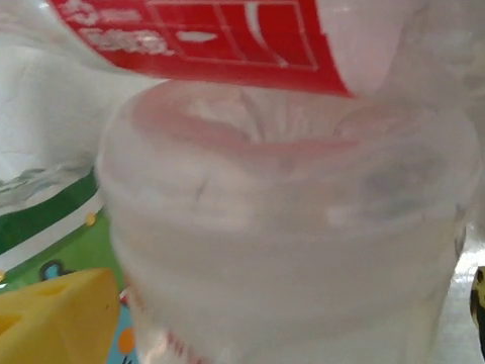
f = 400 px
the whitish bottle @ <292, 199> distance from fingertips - 2.5 centimetres
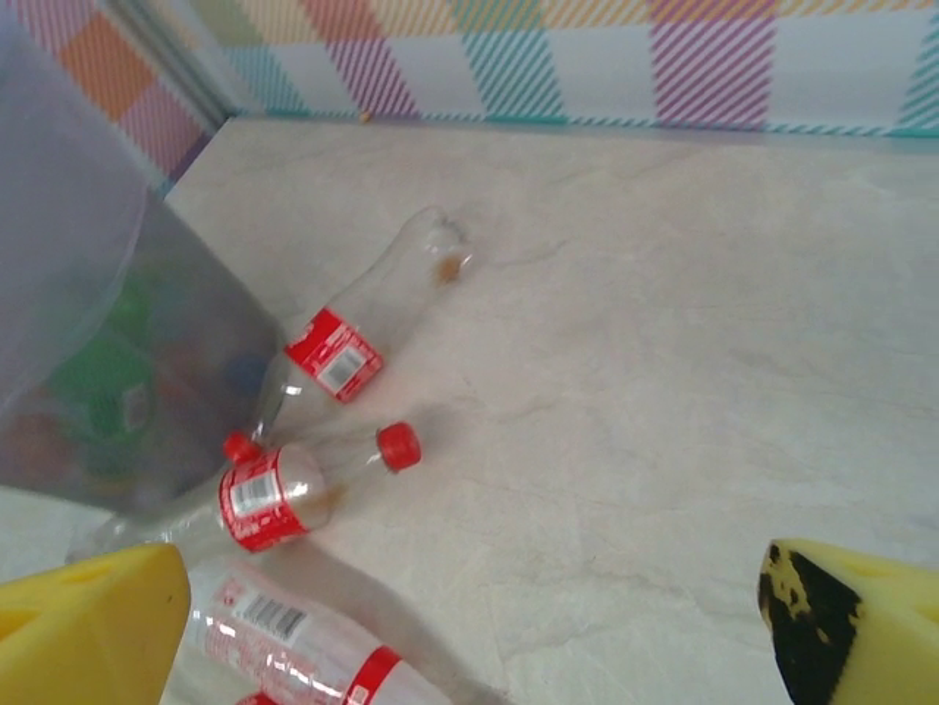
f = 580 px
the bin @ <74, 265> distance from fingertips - 29.8 centimetres
